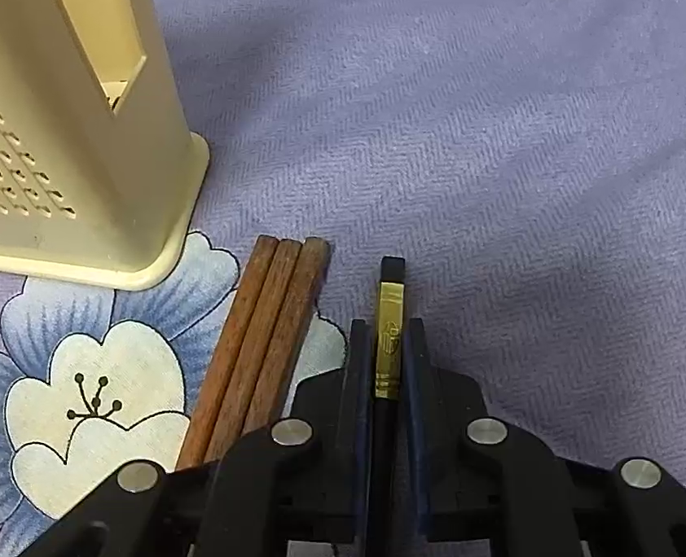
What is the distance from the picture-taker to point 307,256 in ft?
0.460

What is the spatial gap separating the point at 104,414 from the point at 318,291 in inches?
2.80

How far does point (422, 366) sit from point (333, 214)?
6.7 centimetres

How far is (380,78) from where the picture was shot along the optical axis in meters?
0.177

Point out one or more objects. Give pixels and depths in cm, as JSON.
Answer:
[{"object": "table", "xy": [546, 85], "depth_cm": 16.2}, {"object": "chopsticks", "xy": [261, 346], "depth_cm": 13.0}]

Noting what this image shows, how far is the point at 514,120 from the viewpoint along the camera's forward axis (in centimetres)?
15.7

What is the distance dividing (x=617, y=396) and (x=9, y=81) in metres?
0.154

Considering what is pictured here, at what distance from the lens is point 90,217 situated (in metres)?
0.117

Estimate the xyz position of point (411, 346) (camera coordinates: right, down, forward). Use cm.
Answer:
(1.4, 1.5, 10.7)

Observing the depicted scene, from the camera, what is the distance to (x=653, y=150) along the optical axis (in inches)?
5.60

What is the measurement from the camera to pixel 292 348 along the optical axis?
12.9cm

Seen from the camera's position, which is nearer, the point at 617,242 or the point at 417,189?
the point at 617,242

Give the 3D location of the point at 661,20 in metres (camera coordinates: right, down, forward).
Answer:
(0.145, -0.113, 0.171)

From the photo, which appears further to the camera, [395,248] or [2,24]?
[395,248]

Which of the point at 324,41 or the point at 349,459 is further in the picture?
the point at 324,41

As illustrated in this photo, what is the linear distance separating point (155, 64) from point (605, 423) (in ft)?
0.500

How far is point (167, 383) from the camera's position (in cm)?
13.0

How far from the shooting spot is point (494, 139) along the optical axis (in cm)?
15.5
